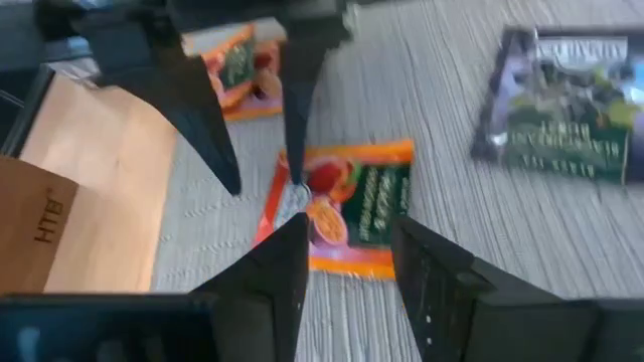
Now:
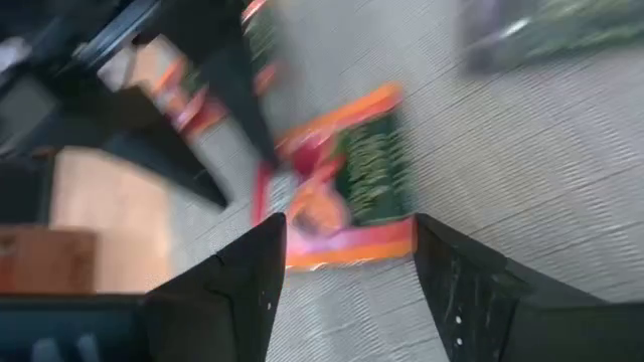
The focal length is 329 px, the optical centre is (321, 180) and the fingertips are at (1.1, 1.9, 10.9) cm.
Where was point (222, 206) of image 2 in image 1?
[231, 194]
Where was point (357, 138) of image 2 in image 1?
[372, 174]
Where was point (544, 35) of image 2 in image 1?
[534, 151]
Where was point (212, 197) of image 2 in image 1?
[227, 183]
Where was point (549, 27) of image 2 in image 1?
[540, 148]
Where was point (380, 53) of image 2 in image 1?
[410, 115]
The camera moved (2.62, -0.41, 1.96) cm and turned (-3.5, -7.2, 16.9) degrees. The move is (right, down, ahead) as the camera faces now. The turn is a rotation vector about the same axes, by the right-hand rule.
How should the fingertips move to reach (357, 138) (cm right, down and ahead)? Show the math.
Same point in image 1: (372, 174)
Lens distortion: small
Corrected for the turn = (372, 174) rotated by (3.5, 7.2, -16.9) degrees = (408, 132)
Parallax in x = 408 - 357 = 51 px
Pixels from centre = 408 - 321 = 87 px
Depth = (focal length * move right - pixels from centre * move ahead) / parallax = (329 * 2.62 - 87 * 1.96) / 51 = (861.98 - 170.52) / 51 = 691.46 / 51 = 13.6 cm
Right of the camera = (x - centre x) * depth / focal length = (357 - 321) * 13.6 / 329 = 1.5 cm
Down from the camera = (y - centre y) * depth / focal length = (138 - 180) * 13.6 / 329 = -1.7 cm
From the fingertips = (right, down, depth) - fingertips = (1.5, -1.7, 13.6) - (1.1, 1.9, 10.9) = (0.4, -3.6, 2.7) cm
Between the fingers? no
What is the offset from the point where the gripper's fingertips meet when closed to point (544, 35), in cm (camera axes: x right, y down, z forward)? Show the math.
Same point in image 1: (534, 151)
Lens distortion: small
Corrected for the turn = (534, 151) rotated by (3.5, 7.2, -16.9) degrees = (578, 53)
Parallax in x = 578 - 544 = 34 px
Pixels from centre = 578 - 321 = 257 px
Depth = (focal length * move right - pixels from centre * move ahead) / parallax = (329 * 2.62 - 257 * 1.96) / 34 = (861.98 - 503.72) / 34 = 358.26 / 34 = 10.5 cm
Right of the camera = (x - centre x) * depth / focal length = (544 - 321) * 10.5 / 329 = 7.1 cm
Down from the camera = (y - centre y) * depth / focal length = (35 - 180) * 10.5 / 329 = -4.6 cm
From the fingertips = (right, down, depth) - fingertips = (7.1, -4.6, 10.5) - (1.1, 1.9, 10.9) = (6.0, -6.5, -0.4) cm
Between the fingers? no
